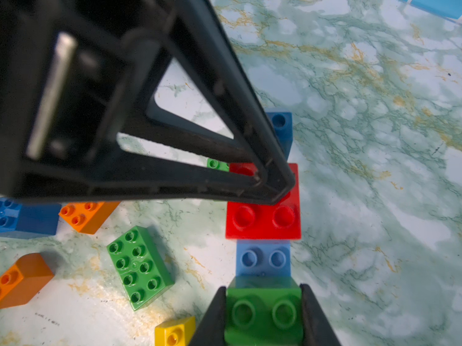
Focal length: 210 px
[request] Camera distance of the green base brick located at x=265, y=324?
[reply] The green base brick located at x=265, y=324 sits about 0.082 m away.
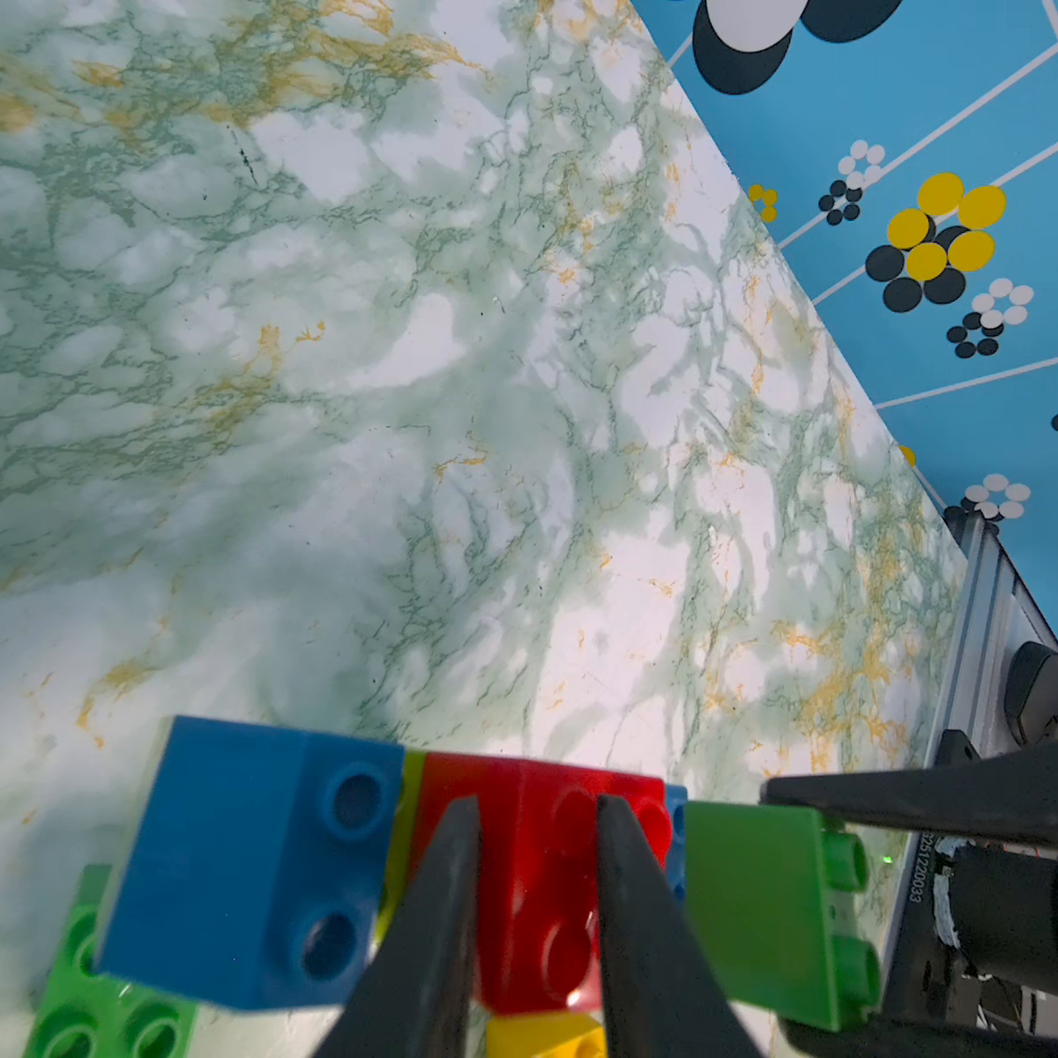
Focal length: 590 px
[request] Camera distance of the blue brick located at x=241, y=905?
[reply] The blue brick located at x=241, y=905 sits about 0.079 m away.
